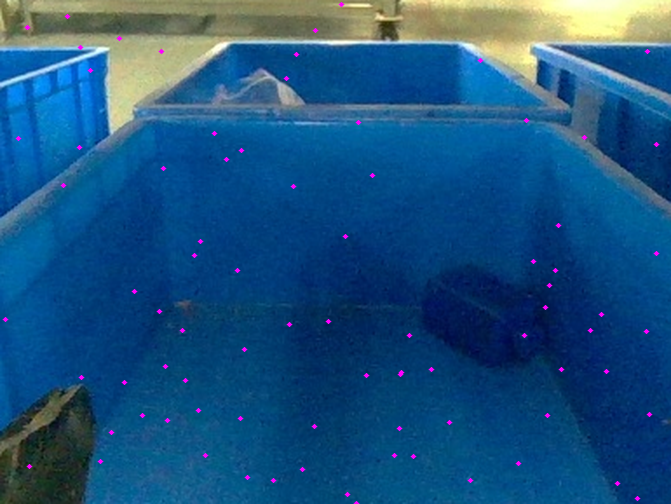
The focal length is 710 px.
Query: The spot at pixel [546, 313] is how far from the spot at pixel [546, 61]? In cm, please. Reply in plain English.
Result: About 51 centimetres apart.
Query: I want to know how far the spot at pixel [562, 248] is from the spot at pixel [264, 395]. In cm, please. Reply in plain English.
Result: About 22 centimetres apart.
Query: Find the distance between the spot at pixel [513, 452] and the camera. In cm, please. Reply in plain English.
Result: Close to 41 centimetres.
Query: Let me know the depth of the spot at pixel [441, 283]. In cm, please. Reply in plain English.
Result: 53 centimetres, roughly.
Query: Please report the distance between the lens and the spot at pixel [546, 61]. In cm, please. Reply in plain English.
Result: Its depth is about 90 centimetres.
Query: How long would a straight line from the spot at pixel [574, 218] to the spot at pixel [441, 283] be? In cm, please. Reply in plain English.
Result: It's about 11 centimetres.
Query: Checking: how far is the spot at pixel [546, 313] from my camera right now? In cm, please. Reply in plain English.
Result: Roughly 49 centimetres.
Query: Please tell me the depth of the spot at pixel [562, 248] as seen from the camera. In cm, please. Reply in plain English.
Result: The depth is 47 centimetres.
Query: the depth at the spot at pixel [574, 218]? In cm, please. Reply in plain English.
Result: The depth is 45 centimetres.
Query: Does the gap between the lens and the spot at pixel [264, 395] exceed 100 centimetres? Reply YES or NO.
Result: NO.
